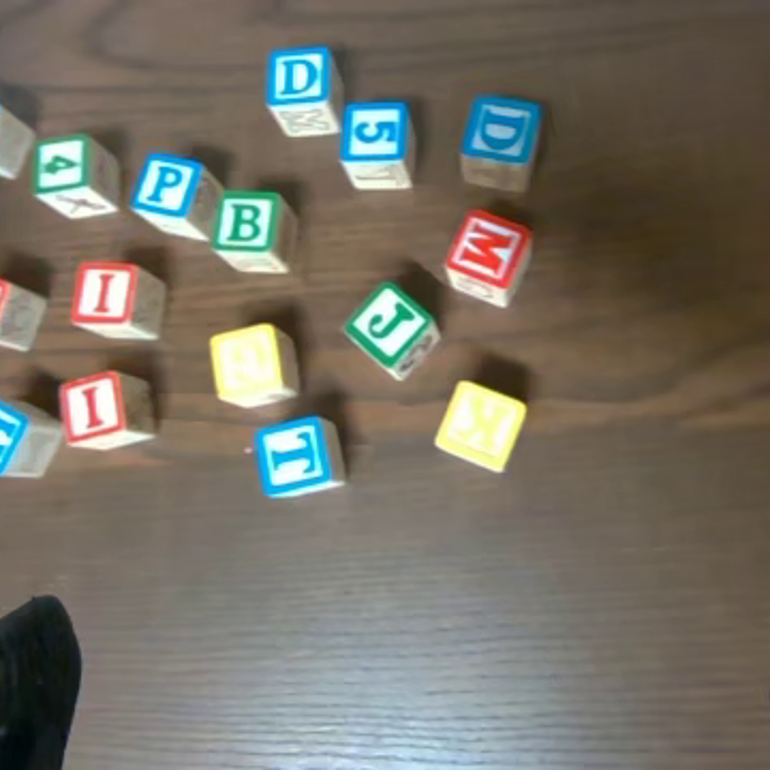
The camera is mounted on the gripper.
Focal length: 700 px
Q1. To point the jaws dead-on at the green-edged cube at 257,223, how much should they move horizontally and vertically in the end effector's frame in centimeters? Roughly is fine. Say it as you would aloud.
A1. Seven centimetres to the left; zero centimetres up

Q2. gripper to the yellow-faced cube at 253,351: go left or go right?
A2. Left

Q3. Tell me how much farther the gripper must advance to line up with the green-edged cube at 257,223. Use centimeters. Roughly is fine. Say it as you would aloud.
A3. Twenty-five centimetres

